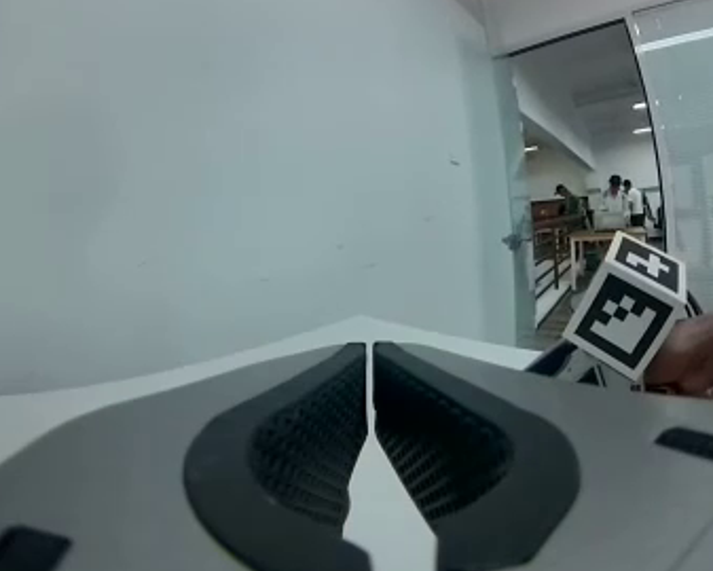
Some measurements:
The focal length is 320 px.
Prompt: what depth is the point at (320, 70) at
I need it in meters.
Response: That's 0.822 m.

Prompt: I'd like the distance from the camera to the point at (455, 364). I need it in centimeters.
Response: Close to 9.8 cm.

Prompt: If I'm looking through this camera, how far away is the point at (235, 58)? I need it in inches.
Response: Close to 25.5 in.

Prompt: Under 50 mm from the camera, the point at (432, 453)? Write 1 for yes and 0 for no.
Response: 0

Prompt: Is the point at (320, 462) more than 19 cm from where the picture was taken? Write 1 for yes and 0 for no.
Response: 0

